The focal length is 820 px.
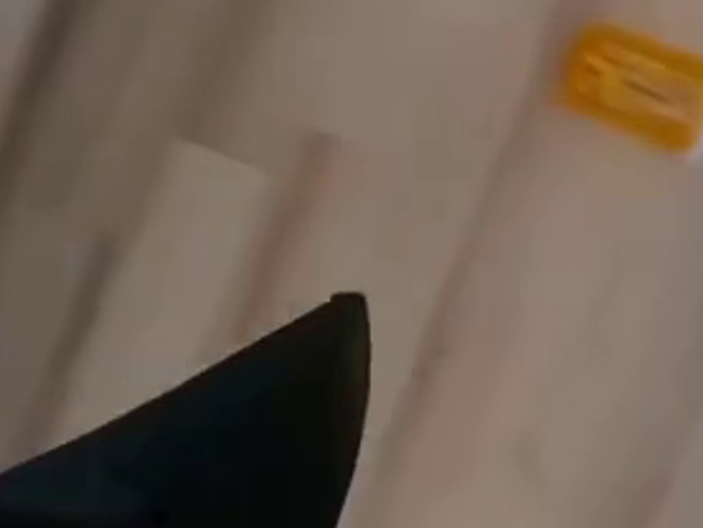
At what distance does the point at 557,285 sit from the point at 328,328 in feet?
0.973

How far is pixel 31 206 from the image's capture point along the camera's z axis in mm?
388

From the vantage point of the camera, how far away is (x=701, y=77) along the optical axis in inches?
12.31

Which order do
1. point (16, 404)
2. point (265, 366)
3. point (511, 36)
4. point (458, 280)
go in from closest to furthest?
point (265, 366) < point (511, 36) < point (458, 280) < point (16, 404)

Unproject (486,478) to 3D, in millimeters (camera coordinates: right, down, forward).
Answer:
(65, 103, 397)

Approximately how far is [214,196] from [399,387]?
11.9 cm

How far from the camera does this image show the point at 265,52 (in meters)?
0.366

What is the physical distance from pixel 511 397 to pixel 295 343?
1.023ft

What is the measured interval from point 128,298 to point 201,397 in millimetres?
323

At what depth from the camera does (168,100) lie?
37.4cm

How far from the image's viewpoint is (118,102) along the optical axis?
1.233ft

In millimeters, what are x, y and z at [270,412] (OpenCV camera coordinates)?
(-7, 13, 78)

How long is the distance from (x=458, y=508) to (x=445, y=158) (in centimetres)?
16.8

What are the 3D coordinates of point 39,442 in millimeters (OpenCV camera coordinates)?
(-134, 78, 410)

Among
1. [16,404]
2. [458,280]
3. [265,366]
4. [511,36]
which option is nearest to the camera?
[265,366]

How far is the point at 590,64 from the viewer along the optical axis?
327mm

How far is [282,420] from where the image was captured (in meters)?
0.081

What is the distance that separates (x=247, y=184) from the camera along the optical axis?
37.8cm

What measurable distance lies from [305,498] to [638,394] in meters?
0.329

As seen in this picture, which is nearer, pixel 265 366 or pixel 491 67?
pixel 265 366

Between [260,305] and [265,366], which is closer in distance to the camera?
[265,366]

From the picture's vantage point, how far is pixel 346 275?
0.383 metres

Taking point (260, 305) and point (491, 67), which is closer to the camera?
point (491, 67)
